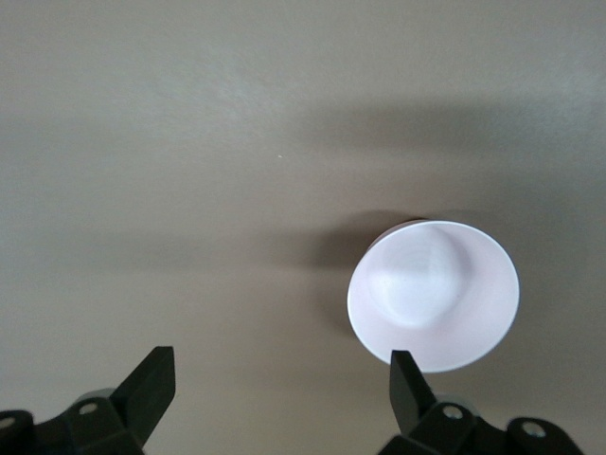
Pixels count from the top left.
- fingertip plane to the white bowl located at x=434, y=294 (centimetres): 13.6
